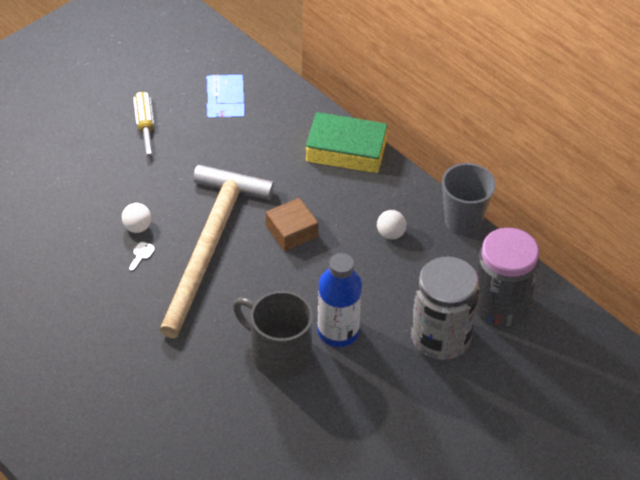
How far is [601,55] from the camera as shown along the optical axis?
7.731ft

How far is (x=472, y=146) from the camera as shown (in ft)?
9.006

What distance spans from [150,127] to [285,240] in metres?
0.293

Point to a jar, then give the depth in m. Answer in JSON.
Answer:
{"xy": [506, 276], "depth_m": 1.964}

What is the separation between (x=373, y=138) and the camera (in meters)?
2.208

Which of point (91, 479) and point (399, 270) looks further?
point (399, 270)

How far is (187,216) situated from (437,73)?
0.722 meters

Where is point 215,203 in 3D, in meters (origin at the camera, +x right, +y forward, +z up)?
(-0.144, 2.144, 0.050)

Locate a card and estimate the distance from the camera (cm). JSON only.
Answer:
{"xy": [225, 96], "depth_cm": 230.4}

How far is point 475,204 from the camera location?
2077 millimetres

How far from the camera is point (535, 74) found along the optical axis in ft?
8.208

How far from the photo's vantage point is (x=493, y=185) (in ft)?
6.870

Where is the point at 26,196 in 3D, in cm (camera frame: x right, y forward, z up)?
(-41.1, 217.2, 6.1)

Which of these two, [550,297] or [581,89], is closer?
[550,297]

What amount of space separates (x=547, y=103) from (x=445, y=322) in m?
0.697

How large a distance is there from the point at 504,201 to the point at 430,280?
86.0 cm

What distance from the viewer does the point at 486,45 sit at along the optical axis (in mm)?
2558

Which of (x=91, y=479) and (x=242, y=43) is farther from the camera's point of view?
(x=242, y=43)

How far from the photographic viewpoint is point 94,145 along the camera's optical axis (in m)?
2.237
